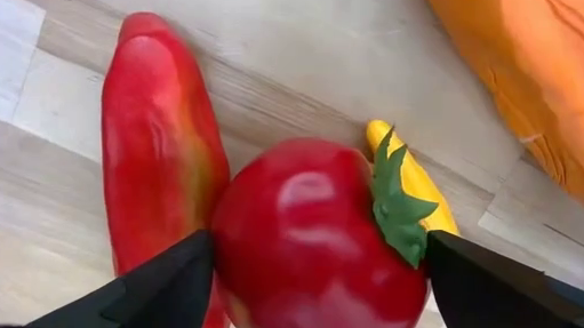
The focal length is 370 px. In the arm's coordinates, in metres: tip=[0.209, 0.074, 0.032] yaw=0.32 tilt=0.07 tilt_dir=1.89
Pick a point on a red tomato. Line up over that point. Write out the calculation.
Red tomato: at (313, 268)
Spot straight below the gripper: (330, 250)
Error right in the image ≈ -0.006 m
Error up in the image ≈ 0.004 m
Image right, in the arm's axes = (cos(yaw), sin(yaw)) = (cos(0.32), sin(0.32)) = (0.949, 0.315)
Image up, in the arm's axes = (-sin(yaw), cos(yaw)) = (-0.315, 0.949)
Move = error right · image right + error up · image up = -0.006 · (0.949, 0.315) + 0.004 · (-0.315, 0.949) = (-0.007, 0.002) m
Goal = tip + move = (0.209, 0.074) + (-0.007, 0.002) = (0.202, 0.076) m
Length of the move = √((-0.007)² + 0.002²) = 0.007 m
Already lined up (within 0.02 m)? 0.007 < 0.02, so yes
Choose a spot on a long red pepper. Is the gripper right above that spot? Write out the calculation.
Long red pepper: at (159, 154)
Spot straight below the gripper: (330, 250)
Error right in the image ≈ -0.053 m
Error up in the image ≈ 0.025 m
Image right, in the arm's axes = (cos(yaw), sin(yaw)) = (cos(0.32), sin(0.32)) = (0.949, 0.315)
Image up, in the arm's axes = (-sin(yaw), cos(yaw)) = (-0.315, 0.949)
Move = error right · image right + error up · image up = -0.053 · (0.949, 0.315) + 0.025 · (-0.315, 0.949) = (-0.058, 0.007) m
Goal = tip + move = (0.209, 0.074) + (-0.058, 0.007) = (0.151, 0.081) m
Length of the move = √((-0.058)² + 0.007²) = 0.058 m
Lined up (within 0.02 m)? 0.058 ≥ 0.02, so no
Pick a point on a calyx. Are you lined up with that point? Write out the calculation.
Calyx: at (398, 206)
Spot straight below the gripper: (330, 250)
Error right in the image ≈ 0.016 m
Error up in the image ≈ 0.017 m
Image right, in the arm's axes = (cos(yaw), sin(yaw)) = (cos(0.32), sin(0.32)) = (0.949, 0.315)
Image up, in the arm's axes = (-sin(yaw), cos(yaw)) = (-0.315, 0.949)
Move = error right · image right + error up · image up = 0.016 · (0.949, 0.315) + 0.017 · (-0.315, 0.949) = (0.010, 0.021) m
Goal = tip + move = (0.209, 0.074) + (0.010, 0.021) = (0.219, 0.095) m
Length of the move = √(0.010² + 0.021²) = 0.023 m
Lined up (within 0.02 m)? 0.023 ≥ 0.02, so no
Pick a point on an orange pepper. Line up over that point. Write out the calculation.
Orange pepper: at (549, 97)
Spot straight below the gripper: (330, 250)
Error right in the image ≈ 0.068 m
Error up in the image ≈ 0.043 m
Image right, in the arm's axes = (cos(yaw), sin(yaw)) = (cos(0.32), sin(0.32)) = (0.949, 0.315)
Image up, in the arm's axes = (-sin(yaw), cos(yaw)) = (-0.315, 0.949)
Move = error right · image right + error up · image up = 0.068 · (0.949, 0.315) + 0.043 · (-0.315, 0.949) = (0.051, 0.062) m
Goal = tip + move = (0.209, 0.074) + (0.051, 0.062) = (0.260, 0.136) m
Length of the move = √(0.051² + 0.062²) = 0.080 m
Already lined up (within 0.02 m)? 0.080 ≥ 0.02, so no
